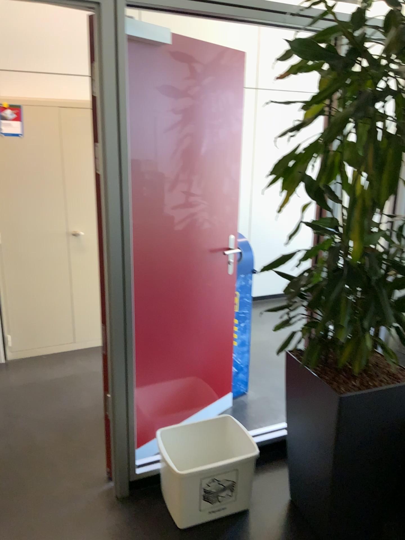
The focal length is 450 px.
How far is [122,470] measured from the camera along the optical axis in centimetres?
212

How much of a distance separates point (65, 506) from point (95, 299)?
5.90ft

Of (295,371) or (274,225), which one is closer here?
(295,371)

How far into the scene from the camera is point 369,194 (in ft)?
4.74

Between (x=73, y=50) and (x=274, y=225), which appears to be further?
(x=274, y=225)

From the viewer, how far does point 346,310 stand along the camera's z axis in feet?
5.36

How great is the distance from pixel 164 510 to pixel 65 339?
1876 millimetres

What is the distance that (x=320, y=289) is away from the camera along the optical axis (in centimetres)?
158

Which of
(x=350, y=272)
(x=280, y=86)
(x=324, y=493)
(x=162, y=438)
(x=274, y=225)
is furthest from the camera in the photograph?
(x=274, y=225)

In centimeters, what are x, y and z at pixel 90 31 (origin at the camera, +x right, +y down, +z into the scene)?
(-44, -92, 178)

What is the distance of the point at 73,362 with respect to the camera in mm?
3418

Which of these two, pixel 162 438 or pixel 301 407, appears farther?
pixel 162 438

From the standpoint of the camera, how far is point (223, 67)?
89.8 inches

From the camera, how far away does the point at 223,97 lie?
2.33m

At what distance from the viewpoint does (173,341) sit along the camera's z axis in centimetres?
238

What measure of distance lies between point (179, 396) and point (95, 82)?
1.64 metres

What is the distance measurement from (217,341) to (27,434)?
3.94 feet

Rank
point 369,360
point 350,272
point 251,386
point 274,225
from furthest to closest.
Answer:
1. point 274,225
2. point 251,386
3. point 369,360
4. point 350,272

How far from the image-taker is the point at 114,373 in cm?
206

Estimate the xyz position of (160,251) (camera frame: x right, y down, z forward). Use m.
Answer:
(-0.20, -0.06, 2.19)

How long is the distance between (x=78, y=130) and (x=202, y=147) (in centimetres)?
140

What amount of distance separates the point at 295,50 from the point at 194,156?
2.85 ft

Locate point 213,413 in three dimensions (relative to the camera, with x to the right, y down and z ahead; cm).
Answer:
(7, 89, 269)
